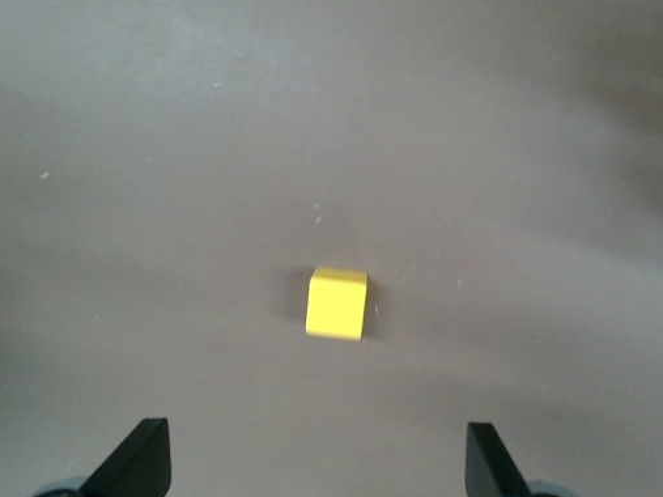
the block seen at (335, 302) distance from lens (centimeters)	44.5
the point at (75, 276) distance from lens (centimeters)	51.8
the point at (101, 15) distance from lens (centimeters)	47.5
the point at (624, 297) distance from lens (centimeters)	46.6
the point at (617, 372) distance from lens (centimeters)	47.8
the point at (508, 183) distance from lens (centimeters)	46.1
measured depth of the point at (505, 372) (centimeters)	48.9
